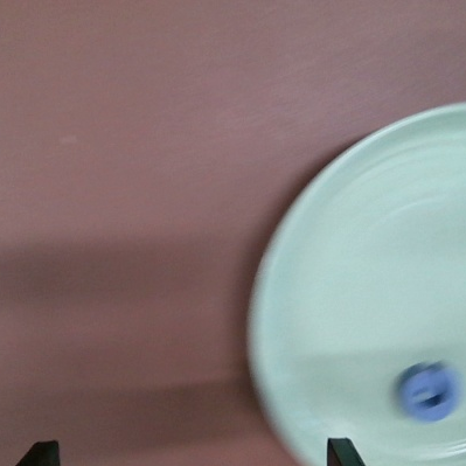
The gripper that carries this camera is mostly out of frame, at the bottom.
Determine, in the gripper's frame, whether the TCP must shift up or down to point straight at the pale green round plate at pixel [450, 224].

up

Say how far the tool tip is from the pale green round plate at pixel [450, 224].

0.162 m

